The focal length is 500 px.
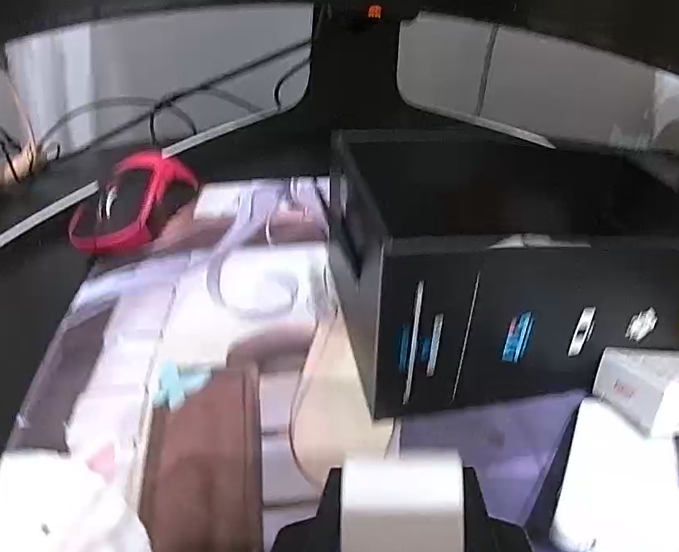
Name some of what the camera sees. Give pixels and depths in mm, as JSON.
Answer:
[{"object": "black open box", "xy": [536, 295], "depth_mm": 155}, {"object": "red mouse", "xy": [133, 215], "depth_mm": 279}, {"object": "printed desk mat", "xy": [214, 384], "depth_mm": 194}]

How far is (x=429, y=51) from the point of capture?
0.50m

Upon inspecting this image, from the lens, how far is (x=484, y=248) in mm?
142

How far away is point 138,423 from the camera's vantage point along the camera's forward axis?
0.574 ft

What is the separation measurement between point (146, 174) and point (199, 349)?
0.14 m

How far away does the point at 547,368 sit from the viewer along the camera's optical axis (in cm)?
17.5

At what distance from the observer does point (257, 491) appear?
0.15 metres

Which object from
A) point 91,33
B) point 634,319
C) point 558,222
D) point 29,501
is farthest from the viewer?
point 91,33

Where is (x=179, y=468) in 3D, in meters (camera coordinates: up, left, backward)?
(-0.065, 0.058, -0.158)

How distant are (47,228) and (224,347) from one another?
0.706 ft

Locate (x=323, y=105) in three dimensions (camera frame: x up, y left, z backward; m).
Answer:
(0.175, 0.020, -0.487)

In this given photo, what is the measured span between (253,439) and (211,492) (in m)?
0.03

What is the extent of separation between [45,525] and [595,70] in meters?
0.68

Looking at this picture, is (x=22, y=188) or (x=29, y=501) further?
(x=22, y=188)

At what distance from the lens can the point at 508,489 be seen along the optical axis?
0.15m

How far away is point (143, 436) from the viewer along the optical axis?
17.0cm

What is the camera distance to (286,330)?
223 millimetres

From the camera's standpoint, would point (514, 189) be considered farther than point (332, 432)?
Yes
